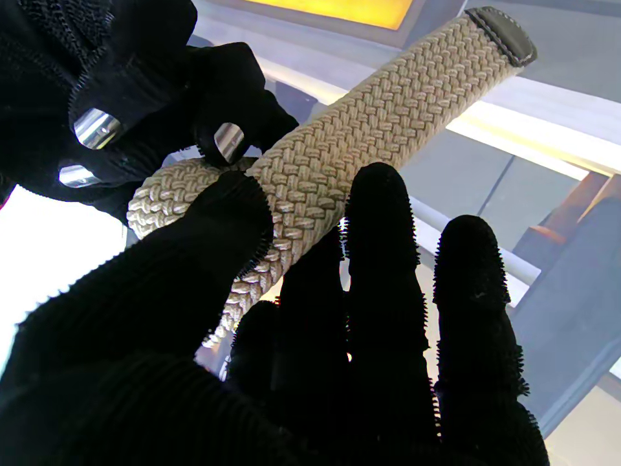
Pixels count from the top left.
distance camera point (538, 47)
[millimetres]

351 millimetres

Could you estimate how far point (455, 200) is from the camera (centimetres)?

39.6 centimetres

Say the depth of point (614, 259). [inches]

11.6 inches

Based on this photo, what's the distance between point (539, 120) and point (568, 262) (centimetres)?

14.0 centimetres

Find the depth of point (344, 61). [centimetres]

52.7 centimetres

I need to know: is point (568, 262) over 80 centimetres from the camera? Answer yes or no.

no

